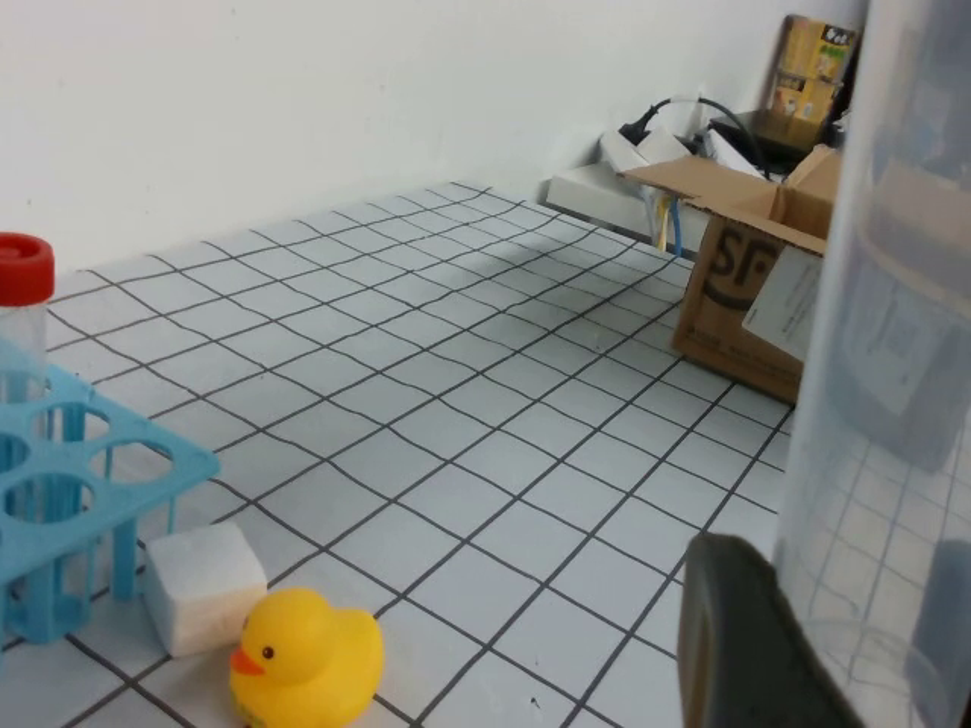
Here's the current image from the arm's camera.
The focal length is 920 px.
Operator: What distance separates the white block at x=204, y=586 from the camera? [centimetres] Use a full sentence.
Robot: In this image, the depth of the white block at x=204, y=586 is roughly 30.3 centimetres.
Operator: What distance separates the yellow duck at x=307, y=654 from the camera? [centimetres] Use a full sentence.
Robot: In this image, the depth of the yellow duck at x=307, y=654 is roughly 27.8 centimetres.
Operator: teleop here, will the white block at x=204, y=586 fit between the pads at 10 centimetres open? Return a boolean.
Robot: true
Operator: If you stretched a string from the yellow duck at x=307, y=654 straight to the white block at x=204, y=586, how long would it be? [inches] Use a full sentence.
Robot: The distance of the yellow duck at x=307, y=654 from the white block at x=204, y=586 is about 1.9 inches.
